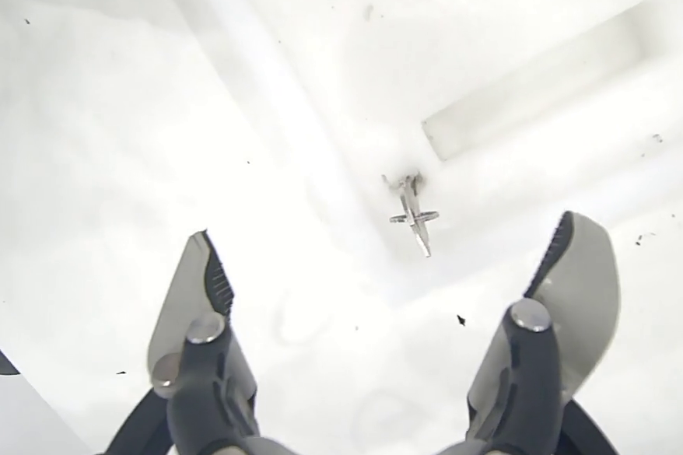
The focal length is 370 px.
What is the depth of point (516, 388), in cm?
7.2
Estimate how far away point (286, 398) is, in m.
0.26
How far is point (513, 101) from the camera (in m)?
0.14
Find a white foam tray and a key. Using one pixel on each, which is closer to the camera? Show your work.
White foam tray: pixel (592, 61), depth ≈ 13.6 cm
Key: pixel (415, 216), depth ≈ 16.5 cm
Depths: 13.6 < 16.5
Closer: white foam tray
